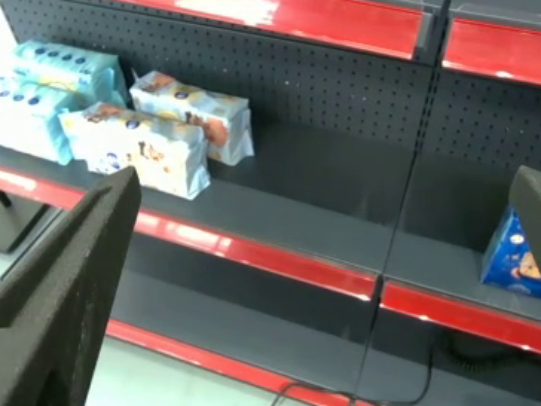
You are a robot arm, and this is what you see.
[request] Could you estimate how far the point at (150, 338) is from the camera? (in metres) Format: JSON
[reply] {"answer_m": 1.030}
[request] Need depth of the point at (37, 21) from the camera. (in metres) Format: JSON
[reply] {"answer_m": 0.964}
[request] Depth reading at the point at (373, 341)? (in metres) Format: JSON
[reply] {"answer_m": 0.999}
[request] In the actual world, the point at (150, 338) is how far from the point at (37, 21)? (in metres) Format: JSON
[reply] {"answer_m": 0.672}
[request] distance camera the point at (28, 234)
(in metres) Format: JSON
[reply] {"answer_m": 1.395}
